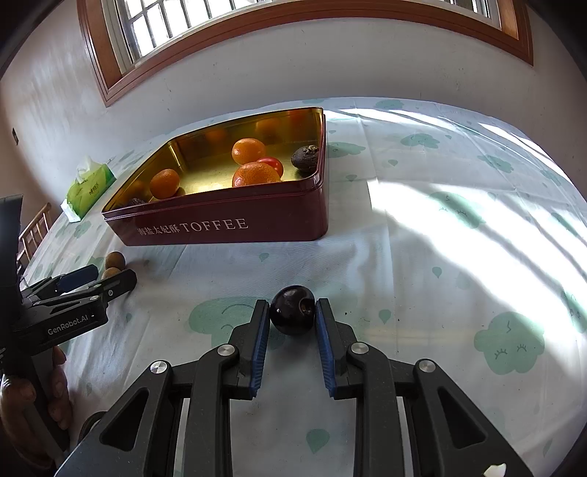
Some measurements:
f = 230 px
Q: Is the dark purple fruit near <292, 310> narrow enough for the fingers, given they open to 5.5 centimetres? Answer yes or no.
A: yes
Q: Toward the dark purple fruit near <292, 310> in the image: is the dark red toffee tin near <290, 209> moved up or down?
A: down
